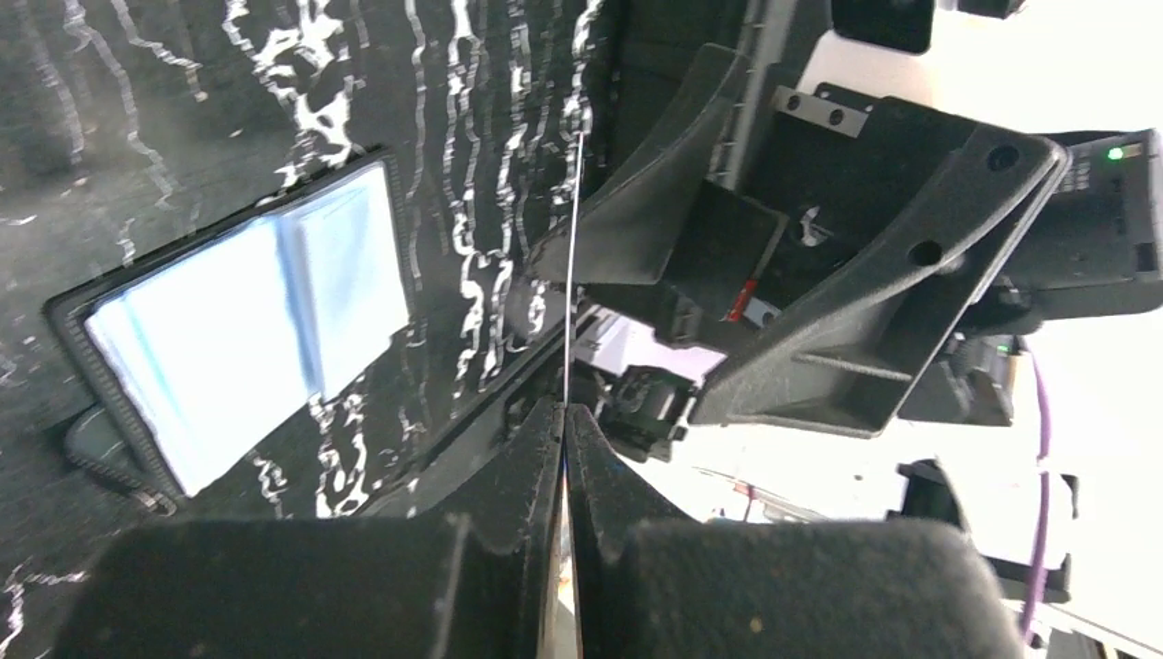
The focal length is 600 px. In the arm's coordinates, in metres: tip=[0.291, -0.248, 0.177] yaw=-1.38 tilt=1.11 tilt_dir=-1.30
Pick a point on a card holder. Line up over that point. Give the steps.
Card holder: pixel (248, 319)
Spot straight below the gripper: (141, 233)
Gap right in the image ~ 0.014 m
Gap up in the image ~ -0.051 m
Image right, in the arm's axes = (cos(yaw), sin(yaw)) = (cos(-1.38), sin(-1.38)) = (0.190, -0.982)
Image up, in the arm's axes = (-sin(yaw), cos(yaw)) = (0.982, 0.190)
Move = gap right * image right + gap up * image up = 0.014 * (0.190, -0.982) + (-0.051) * (0.982, 0.190) = (-0.047, -0.023) m
Target = tip + move = (0.291, -0.248) + (-0.047, -0.023) = (0.244, -0.271) m
Distance to move = sqrt((-0.047)**2 + (-0.023)**2) = 0.052 m
Lined up already (within 0.02 m)? 0.052 >= 0.02, so no
